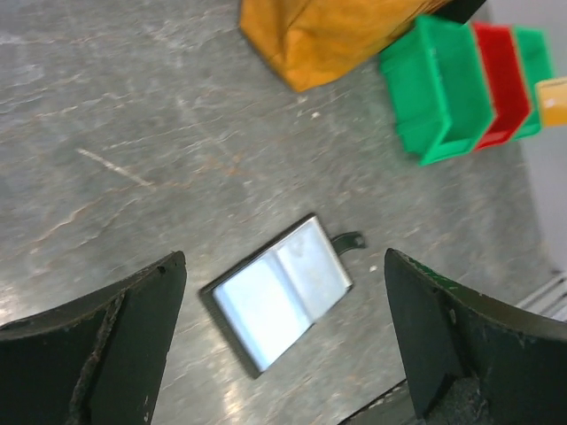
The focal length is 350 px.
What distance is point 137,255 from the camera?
29.9 centimetres

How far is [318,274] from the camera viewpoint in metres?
0.385

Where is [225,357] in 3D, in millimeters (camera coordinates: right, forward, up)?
(-60, 328, -136)

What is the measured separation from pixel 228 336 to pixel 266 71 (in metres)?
0.286

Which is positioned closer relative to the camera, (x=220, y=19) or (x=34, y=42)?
(x=34, y=42)

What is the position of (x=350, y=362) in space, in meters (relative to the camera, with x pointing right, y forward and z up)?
(0.072, 0.403, -0.174)

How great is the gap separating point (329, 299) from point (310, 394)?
0.102 metres

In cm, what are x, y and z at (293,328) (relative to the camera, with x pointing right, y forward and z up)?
(0.5, 36.0, -11.9)

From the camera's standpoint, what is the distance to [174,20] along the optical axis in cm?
34.0

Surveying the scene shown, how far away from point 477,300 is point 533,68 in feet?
2.389

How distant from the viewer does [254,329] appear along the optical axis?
13.30 inches

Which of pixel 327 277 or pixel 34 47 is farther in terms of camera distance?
pixel 327 277

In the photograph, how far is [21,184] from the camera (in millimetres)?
262

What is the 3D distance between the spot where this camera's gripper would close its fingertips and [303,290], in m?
0.232

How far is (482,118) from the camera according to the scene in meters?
0.492

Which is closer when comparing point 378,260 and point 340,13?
point 340,13

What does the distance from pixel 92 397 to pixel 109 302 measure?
0.072 feet

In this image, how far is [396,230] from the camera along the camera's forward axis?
468 mm

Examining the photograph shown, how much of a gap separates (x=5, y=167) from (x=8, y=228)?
4.6 cm

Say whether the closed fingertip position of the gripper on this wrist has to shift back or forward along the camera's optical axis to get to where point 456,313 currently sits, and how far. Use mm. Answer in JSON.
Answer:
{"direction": "back", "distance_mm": 63}

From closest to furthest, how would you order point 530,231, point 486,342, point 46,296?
point 486,342 → point 46,296 → point 530,231

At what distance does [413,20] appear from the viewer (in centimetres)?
42.6

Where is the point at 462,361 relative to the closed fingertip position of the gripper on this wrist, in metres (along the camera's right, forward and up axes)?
(0.044, -0.066, -0.016)

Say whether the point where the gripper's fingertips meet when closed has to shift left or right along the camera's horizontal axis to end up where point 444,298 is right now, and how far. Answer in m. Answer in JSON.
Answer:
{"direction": "right", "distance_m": 0.044}

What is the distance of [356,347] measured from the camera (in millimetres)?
410

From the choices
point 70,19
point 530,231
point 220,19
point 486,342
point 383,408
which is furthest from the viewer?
point 530,231

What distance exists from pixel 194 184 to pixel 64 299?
0.143m
